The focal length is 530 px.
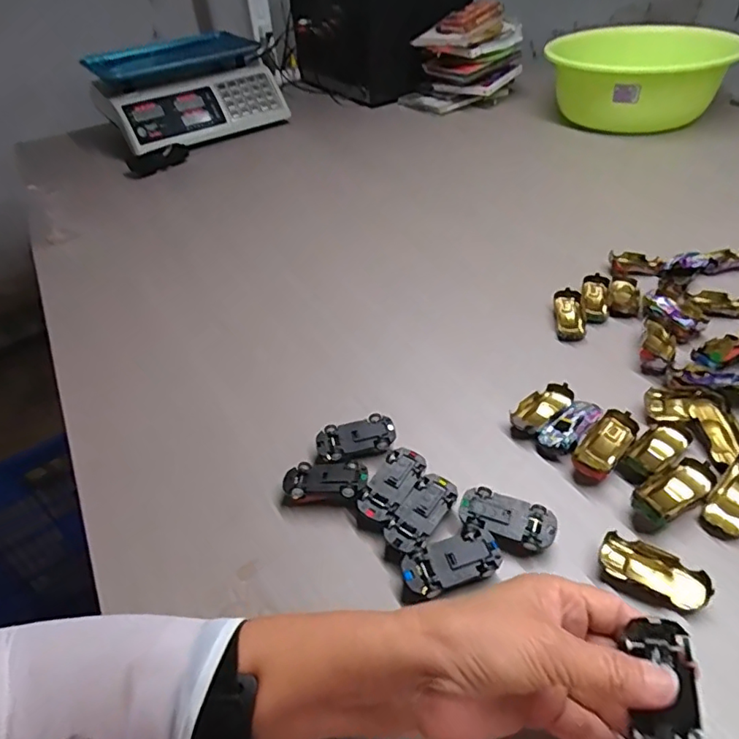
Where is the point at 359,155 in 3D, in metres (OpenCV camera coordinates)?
(-0.023, -0.496, 1.236)

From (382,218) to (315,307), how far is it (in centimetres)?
29.1

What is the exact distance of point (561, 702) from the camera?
0.27 m

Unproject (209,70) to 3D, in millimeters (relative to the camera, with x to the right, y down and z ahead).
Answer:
(-323, -606, 1083)

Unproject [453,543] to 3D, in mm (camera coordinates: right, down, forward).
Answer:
(57, 118, 362)

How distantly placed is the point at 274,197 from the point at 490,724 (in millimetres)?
1173

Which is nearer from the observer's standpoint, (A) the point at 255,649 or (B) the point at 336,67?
(A) the point at 255,649

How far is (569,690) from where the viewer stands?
0.912 ft

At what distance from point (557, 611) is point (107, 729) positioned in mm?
228

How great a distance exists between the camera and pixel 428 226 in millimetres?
1330

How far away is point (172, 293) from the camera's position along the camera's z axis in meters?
1.18

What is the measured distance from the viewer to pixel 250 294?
1.36m

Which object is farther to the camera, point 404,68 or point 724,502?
point 404,68

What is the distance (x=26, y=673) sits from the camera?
0.29 m

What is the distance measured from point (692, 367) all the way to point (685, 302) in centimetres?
9.9

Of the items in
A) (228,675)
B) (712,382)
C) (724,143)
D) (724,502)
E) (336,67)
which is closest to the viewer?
(228,675)

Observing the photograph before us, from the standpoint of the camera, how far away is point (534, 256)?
53.81 inches

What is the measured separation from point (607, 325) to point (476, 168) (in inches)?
33.25

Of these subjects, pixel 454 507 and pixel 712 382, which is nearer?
pixel 454 507

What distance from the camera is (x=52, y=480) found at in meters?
0.98

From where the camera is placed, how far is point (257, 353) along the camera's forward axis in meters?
1.40

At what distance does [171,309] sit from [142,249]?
18.1 centimetres

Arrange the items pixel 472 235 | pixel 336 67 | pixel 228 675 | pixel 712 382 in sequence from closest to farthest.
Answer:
pixel 228 675
pixel 712 382
pixel 336 67
pixel 472 235
